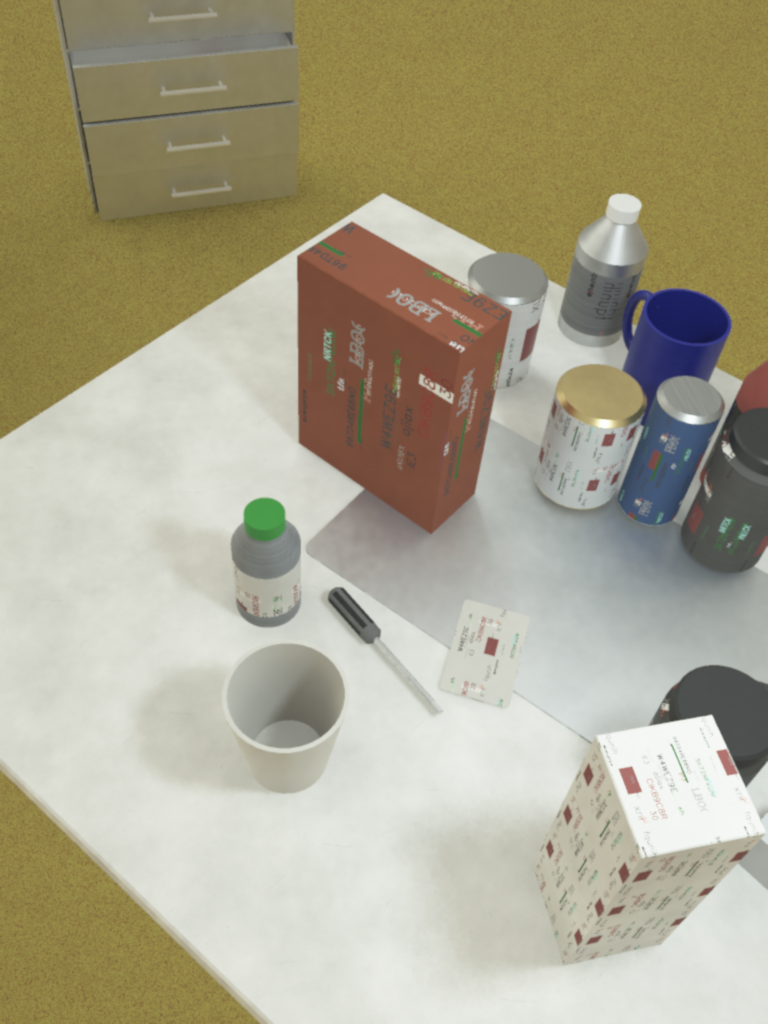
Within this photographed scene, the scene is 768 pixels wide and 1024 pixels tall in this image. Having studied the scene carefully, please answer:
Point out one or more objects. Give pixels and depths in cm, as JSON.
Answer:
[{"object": "box", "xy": [395, 372], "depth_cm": 74.3}]

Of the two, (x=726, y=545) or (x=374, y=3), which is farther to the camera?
(x=374, y=3)

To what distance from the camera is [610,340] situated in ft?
3.306

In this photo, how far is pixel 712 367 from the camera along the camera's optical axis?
35.22 inches

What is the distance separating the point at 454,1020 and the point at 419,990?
0.027 meters

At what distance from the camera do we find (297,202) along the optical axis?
8.943 feet

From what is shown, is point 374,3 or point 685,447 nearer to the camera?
point 685,447

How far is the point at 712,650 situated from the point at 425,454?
275 mm

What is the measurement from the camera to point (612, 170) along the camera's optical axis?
2.927 m

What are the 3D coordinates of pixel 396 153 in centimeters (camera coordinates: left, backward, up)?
(-3.7, -291.3, 105.4)

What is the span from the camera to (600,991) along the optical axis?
62.2cm

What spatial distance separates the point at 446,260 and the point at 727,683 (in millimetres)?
628

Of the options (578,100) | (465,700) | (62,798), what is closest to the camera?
(62,798)

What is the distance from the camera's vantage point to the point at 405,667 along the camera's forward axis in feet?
2.456

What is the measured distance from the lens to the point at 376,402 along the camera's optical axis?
0.781 m

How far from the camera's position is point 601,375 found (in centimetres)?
81.7

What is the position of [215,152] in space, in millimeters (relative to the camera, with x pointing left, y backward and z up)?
(431, -2534, 919)

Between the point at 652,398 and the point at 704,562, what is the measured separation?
17.2cm
